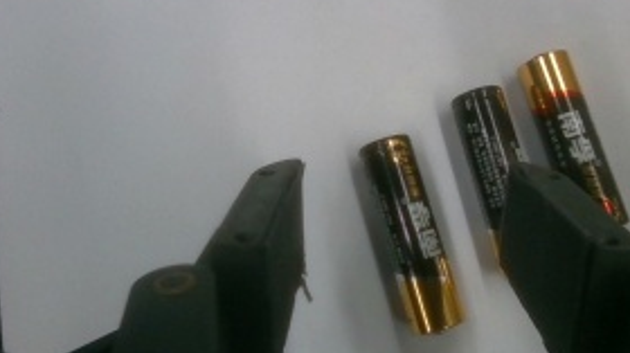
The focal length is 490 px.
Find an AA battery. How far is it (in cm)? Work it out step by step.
Location: (417, 255)
Endpoints: (384, 140), (439, 330)
Apparent span = √((439 − 384)² + (330 − 140)²) = 198 px
Real span ≈ 4.9 cm
Depth = focal length × real span / apparent span = 490 × 4.9 / 198 = 12.1 cm
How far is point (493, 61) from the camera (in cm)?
14.1
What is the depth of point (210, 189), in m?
0.13
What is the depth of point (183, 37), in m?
0.14
